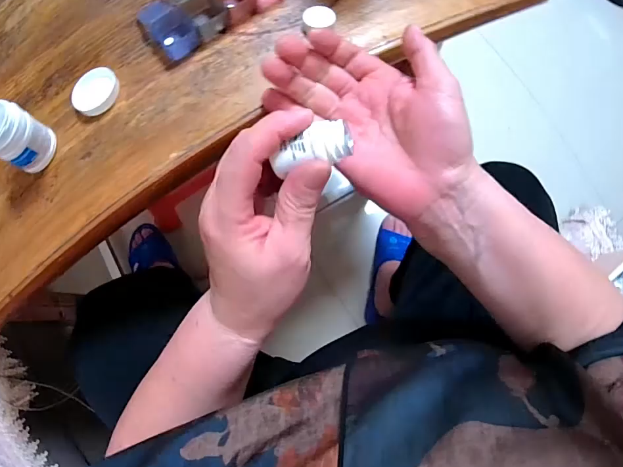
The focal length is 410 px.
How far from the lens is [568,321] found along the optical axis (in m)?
0.25

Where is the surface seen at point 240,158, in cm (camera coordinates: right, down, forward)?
(-3.7, -4.0, 20.9)

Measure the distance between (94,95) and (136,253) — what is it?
24.68 inches

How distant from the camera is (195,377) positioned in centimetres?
26.2

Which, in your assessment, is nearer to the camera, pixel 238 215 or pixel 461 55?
pixel 238 215

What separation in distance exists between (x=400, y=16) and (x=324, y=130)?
165mm

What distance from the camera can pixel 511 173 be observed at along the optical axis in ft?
1.66

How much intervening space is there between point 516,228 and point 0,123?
35.8cm

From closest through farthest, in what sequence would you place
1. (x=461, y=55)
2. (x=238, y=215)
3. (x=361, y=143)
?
(x=238, y=215)
(x=361, y=143)
(x=461, y=55)

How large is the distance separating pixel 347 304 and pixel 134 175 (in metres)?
0.68

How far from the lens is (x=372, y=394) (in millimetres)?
230

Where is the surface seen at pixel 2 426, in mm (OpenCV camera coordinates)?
(-546, 314, 493)

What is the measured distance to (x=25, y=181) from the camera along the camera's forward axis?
275 millimetres

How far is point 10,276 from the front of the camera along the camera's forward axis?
26.0cm

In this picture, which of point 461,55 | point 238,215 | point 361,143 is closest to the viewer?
point 238,215

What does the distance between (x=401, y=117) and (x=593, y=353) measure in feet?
0.72

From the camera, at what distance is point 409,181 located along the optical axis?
0.24 m

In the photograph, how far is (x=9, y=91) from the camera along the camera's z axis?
29.4 cm

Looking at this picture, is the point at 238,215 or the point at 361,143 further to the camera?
the point at 361,143

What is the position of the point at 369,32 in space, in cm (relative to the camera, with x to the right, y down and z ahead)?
(4.6, -16.2, 29.4)

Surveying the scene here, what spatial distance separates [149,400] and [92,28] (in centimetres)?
33.5

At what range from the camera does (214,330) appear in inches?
10.20
